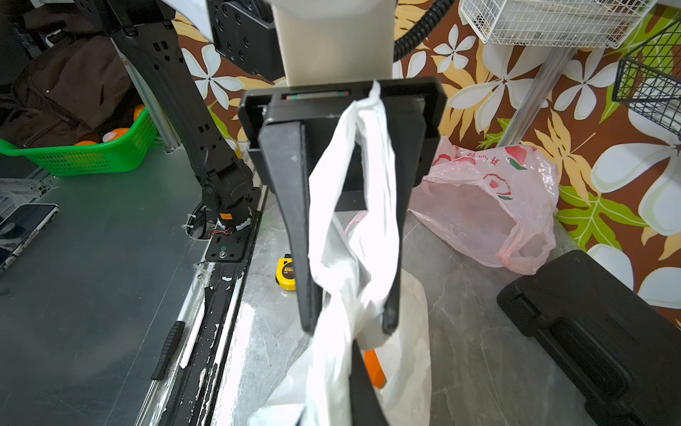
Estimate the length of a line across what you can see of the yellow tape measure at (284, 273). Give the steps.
Actual span: about 5.5 cm
Edge pixels: (283, 258), (286, 289)
Apparent span = sqrt((286 - 283)^2 + (289 - 258)^2) = 31 px
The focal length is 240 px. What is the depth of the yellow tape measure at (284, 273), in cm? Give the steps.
Depth = focal length * actual span / apparent span = 240 * 5.5 / 31 = 42.6 cm
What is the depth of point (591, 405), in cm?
33.0
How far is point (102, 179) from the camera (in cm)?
60.9
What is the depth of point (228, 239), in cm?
49.9
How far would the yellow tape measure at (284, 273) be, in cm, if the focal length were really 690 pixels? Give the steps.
Depth = focal length * actual span / apparent span = 690 * 5.5 / 31 = 122.4 cm
